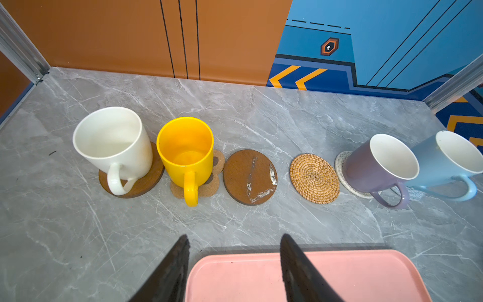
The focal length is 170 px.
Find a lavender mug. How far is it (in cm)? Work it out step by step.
Position in the image: (379, 166)
Edges: (370, 193), (400, 141)
Size in pixels = √((400 − 370)² + (193 − 141)²) = 60 px
Real size ≈ 10.9 cm
Distance from the camera = focal length × real size ÷ size in pixels = 170 × 10.9 ÷ 60 = 30.9 cm
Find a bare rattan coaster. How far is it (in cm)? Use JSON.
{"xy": [314, 178], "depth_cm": 36.0}
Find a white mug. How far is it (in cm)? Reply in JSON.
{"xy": [111, 140], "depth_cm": 27.7}
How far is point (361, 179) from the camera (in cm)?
32.7
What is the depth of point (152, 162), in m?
0.323
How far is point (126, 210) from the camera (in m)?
0.287
